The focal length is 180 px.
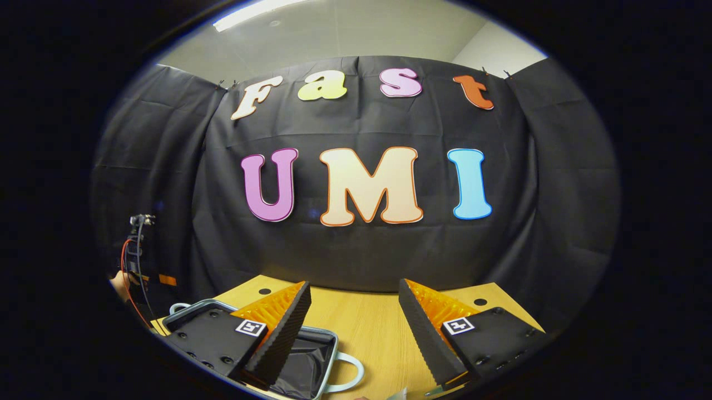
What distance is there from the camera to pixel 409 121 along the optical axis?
2.134 feet

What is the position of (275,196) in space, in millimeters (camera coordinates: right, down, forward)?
(-331, -40, 678)

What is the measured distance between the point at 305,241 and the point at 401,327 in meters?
0.51

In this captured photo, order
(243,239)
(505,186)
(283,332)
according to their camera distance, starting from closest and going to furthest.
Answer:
(283,332), (505,186), (243,239)

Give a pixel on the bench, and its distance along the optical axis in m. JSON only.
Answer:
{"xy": [367, 328], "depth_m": 0.439}

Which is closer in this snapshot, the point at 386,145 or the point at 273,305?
the point at 273,305

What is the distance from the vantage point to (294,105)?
0.69m

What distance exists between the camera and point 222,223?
0.72 m

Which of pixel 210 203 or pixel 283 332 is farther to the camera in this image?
pixel 210 203

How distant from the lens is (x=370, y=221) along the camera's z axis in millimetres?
653

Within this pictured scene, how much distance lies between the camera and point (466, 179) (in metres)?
0.61

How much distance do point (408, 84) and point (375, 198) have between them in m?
0.66

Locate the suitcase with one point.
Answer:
[311,355]

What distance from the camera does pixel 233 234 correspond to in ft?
2.34

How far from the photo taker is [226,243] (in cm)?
72.2

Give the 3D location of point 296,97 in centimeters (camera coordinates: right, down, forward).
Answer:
(-29.4, -60.2, 69.5)

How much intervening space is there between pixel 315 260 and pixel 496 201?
2.655 feet

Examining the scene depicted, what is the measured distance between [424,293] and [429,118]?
0.77 metres

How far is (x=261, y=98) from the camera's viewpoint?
0.70m
